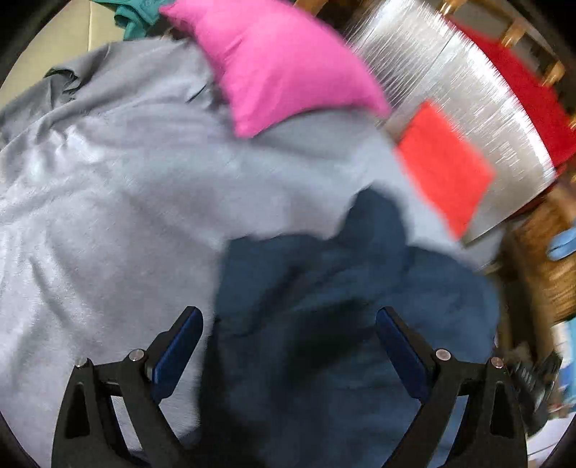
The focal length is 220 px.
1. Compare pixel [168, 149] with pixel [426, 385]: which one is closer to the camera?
pixel [426, 385]
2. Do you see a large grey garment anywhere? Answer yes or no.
Yes.
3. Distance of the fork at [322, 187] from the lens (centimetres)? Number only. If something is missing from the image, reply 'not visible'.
not visible
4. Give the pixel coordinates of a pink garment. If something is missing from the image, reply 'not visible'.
[281, 61]
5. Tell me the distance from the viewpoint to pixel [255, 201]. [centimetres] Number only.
21.3
